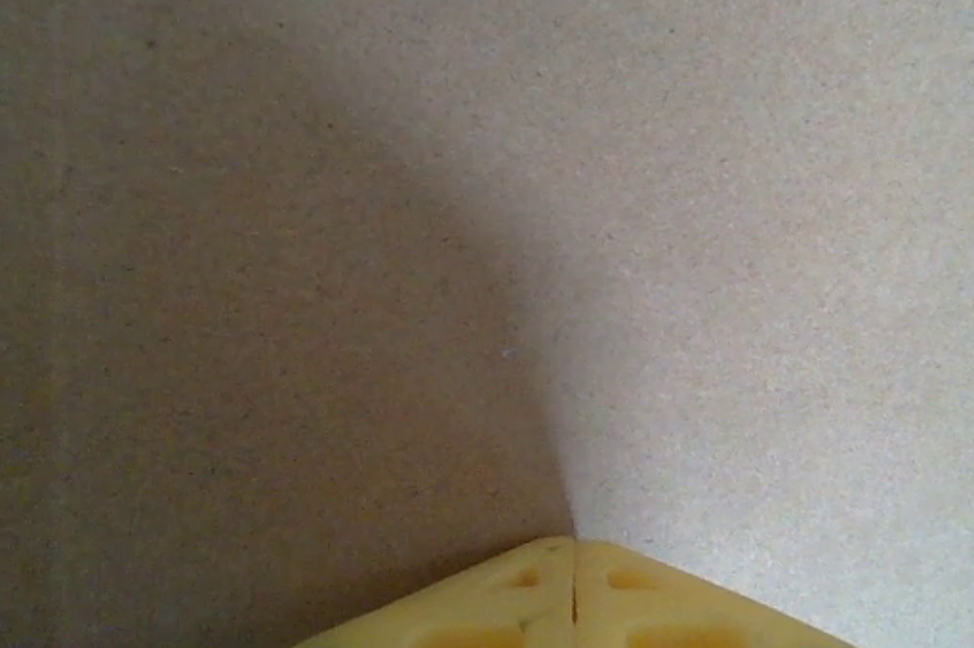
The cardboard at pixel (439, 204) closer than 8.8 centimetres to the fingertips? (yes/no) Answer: Yes
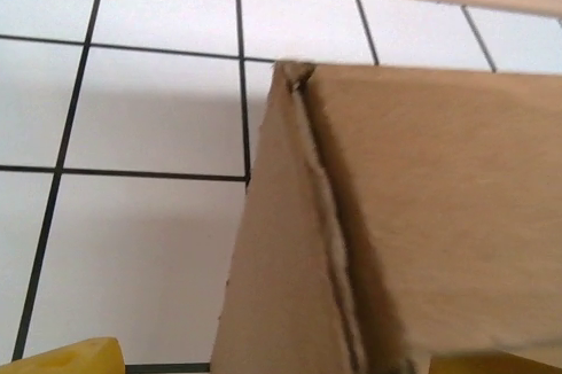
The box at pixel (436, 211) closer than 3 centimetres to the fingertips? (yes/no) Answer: No
